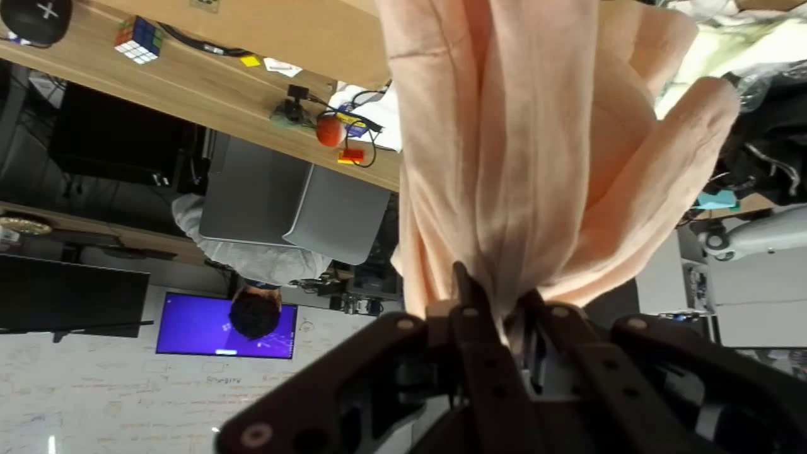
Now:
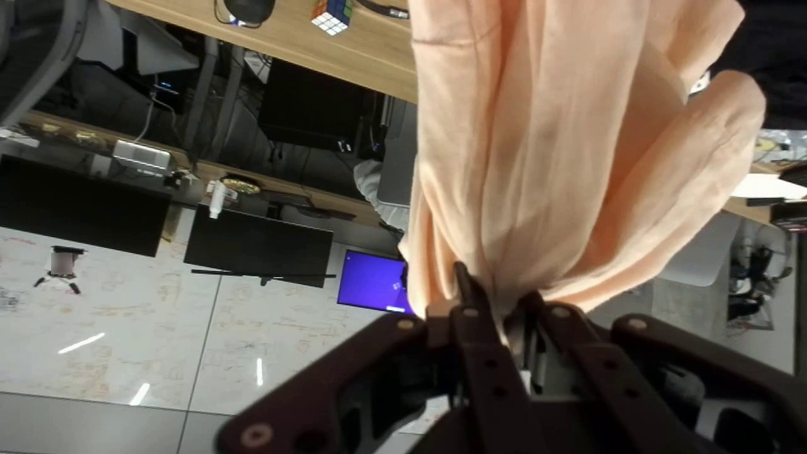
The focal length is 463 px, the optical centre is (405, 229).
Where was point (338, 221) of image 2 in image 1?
[155, 261]
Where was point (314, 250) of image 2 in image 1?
[125, 295]
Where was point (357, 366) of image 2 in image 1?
on the gripper
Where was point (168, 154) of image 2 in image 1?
out of view
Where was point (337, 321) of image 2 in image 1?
[157, 374]
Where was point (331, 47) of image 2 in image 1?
[140, 76]
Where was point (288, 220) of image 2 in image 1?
[90, 263]
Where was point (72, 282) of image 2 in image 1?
out of view
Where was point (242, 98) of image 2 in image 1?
[26, 123]
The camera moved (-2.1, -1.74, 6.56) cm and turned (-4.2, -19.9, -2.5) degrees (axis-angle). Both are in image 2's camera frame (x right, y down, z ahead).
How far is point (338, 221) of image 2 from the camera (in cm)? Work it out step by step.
Same point in image 1: (155, 261)
Lens distortion: small
Without the rotation = (155, 261) rotated by (4.2, 19.9, 2.5) degrees = (336, 219)
Shift in x = 336 - 338 = -2 px, too small to triangulate
Depth by eye: about 322.5 cm
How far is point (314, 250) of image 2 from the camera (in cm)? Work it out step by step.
Same point in image 1: (125, 295)
Lens distortion: small
Without the rotation = (125, 295) rotated by (4.2, 19.9, 2.5) degrees = (312, 247)
Shift in y = 247 - 250 = -3 px, too small to triangulate
Depth by eye: about 303.3 cm
